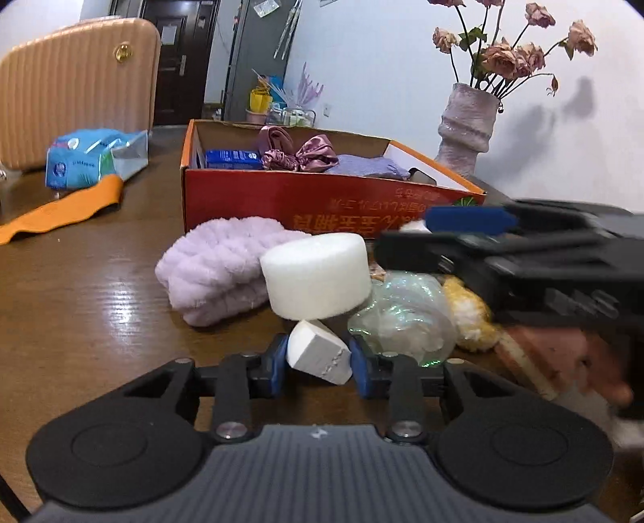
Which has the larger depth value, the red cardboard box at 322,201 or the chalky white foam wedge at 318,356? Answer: When the red cardboard box at 322,201 and the chalky white foam wedge at 318,356 are compared by camera distance, the farther is the red cardboard box.
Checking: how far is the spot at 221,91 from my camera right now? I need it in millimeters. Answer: Relative to the camera, the spot at 221,91 sits at a depth of 3793 mm.
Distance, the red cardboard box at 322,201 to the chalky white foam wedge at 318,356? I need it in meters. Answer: A straight line from the red cardboard box at 322,201 to the chalky white foam wedge at 318,356 would be 0.15 m long.
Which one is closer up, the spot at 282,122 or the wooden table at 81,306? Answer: In this photo, of the spot at 282,122 and the wooden table at 81,306, the one closer to the camera is the wooden table at 81,306.
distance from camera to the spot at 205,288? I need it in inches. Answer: The spot at 205,288 is at a depth of 6 in.
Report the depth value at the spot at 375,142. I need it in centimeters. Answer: The depth of the spot at 375,142 is 47 cm.
